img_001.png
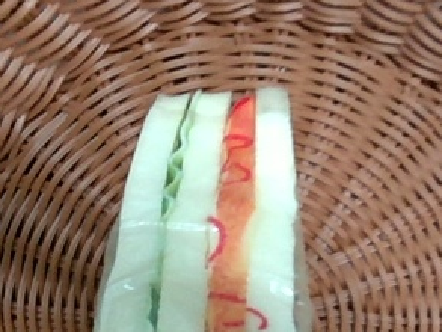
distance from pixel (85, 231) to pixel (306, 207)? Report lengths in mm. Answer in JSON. {"value_mm": 85}
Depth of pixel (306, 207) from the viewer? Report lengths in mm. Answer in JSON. {"value_mm": 222}
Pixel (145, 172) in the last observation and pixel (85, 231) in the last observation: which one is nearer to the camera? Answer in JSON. {"value": "pixel (145, 172) in the last observation"}
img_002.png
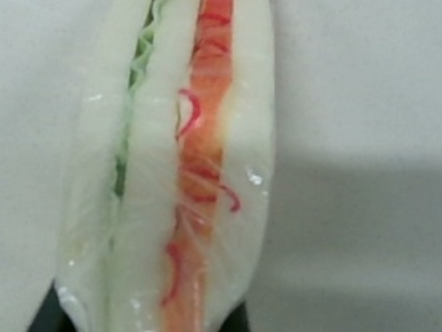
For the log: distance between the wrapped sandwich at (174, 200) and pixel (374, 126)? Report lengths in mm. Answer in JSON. {"value_mm": 91}
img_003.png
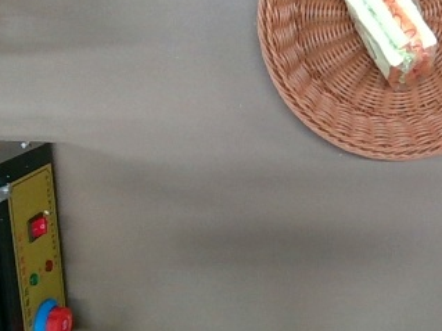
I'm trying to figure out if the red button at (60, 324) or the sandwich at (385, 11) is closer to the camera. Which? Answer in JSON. {"value": "sandwich"}
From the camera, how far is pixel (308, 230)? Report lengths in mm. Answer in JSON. {"value_mm": 646}
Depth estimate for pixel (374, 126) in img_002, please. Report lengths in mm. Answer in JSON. {"value_mm": 199}
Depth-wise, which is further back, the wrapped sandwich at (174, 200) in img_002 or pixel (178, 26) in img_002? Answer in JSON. {"value": "pixel (178, 26) in img_002"}
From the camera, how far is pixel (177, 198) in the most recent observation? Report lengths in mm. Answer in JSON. {"value_mm": 663}
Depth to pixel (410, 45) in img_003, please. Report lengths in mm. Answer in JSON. {"value_mm": 454}
